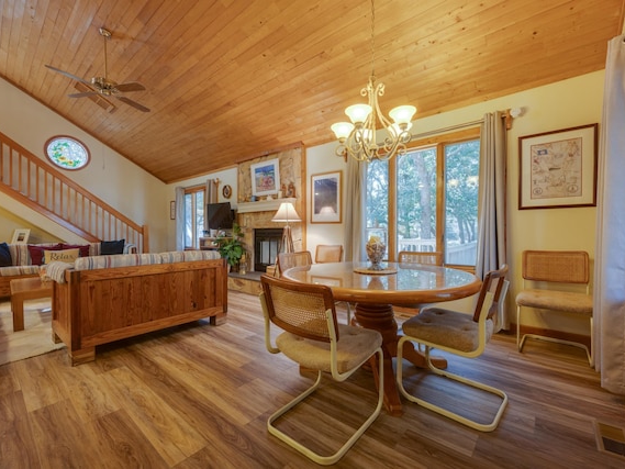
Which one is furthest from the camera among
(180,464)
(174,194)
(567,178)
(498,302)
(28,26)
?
(174,194)

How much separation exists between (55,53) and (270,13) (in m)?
3.88

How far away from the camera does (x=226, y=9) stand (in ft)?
9.31

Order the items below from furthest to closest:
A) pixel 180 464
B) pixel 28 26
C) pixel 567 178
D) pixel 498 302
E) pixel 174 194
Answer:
1. pixel 174 194
2. pixel 28 26
3. pixel 567 178
4. pixel 498 302
5. pixel 180 464

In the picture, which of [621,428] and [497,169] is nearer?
[621,428]

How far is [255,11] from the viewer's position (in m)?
2.77

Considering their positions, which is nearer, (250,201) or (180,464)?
(180,464)

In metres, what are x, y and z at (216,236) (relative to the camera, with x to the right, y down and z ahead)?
(-2.08, 0.05, 6.21)

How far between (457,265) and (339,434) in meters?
2.50

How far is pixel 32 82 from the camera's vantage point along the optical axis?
18.3 feet

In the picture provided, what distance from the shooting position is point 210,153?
5.80 metres

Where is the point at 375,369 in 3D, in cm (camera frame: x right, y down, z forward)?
(43, 92, 189)

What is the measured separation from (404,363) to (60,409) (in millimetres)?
2352

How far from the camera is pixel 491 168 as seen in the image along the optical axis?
284 cm

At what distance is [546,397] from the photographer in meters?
1.77

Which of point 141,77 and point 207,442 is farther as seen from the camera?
point 141,77

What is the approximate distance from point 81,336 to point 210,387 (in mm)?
1254

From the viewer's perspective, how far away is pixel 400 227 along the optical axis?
378 centimetres

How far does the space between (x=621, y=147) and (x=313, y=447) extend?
9.01 ft

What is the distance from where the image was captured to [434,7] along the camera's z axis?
2.33 m

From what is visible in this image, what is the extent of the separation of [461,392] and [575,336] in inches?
63.6

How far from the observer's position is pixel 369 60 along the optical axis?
2.94 meters

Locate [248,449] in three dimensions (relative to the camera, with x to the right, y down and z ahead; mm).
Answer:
(-316, 1078, 1411)
